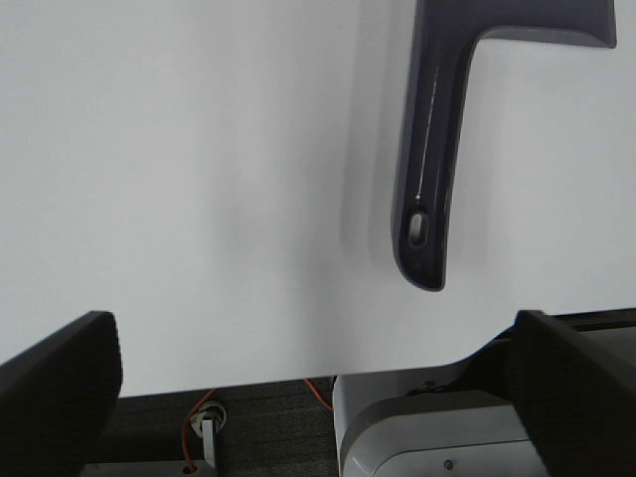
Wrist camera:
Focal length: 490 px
**Distance of pixel (385, 279) from the lens?**
30.7 cm

**Estimate depth: pixel (171, 203).**
29.9 cm

**Pixel (385, 279) from pixel (234, 420), distance?**
76.8 cm

